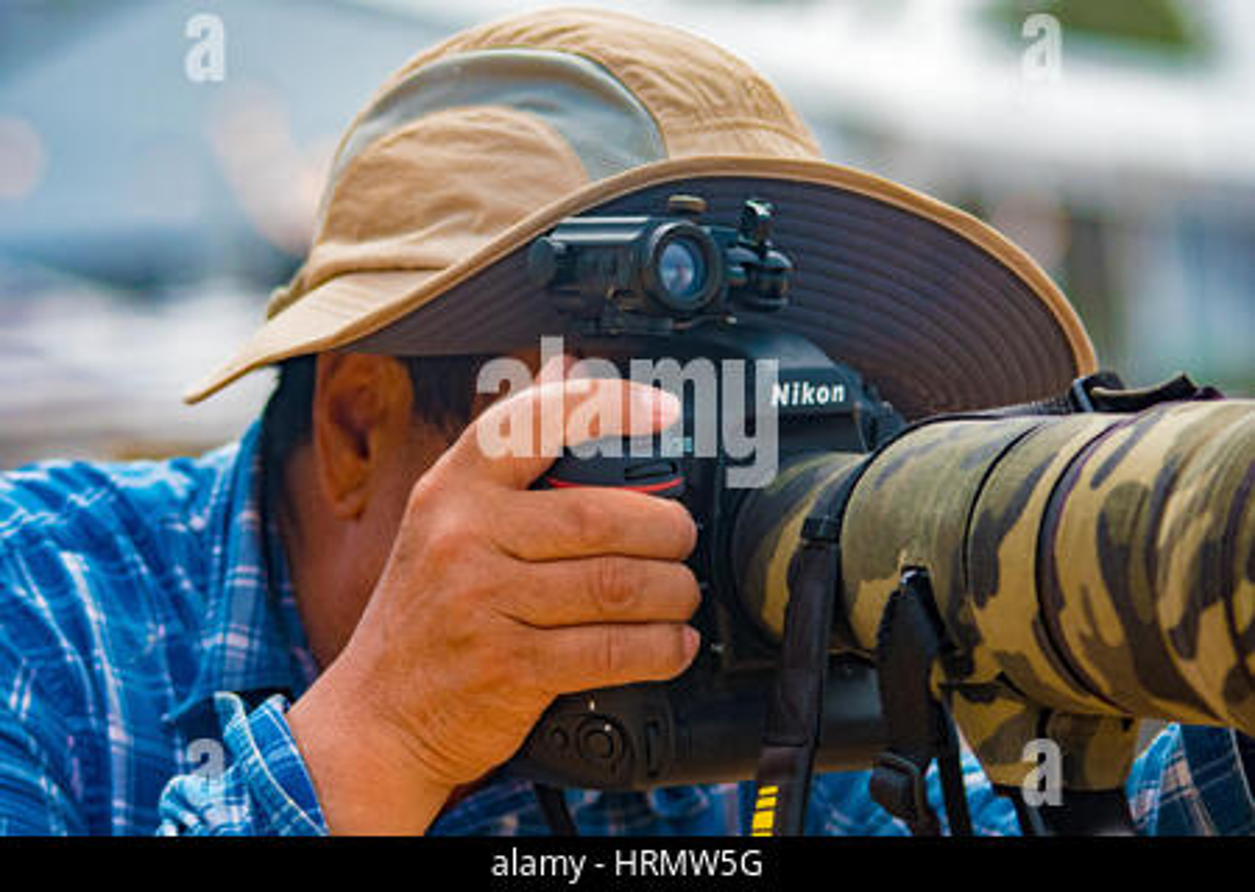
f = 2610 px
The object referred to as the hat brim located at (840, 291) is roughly 0.40m long.
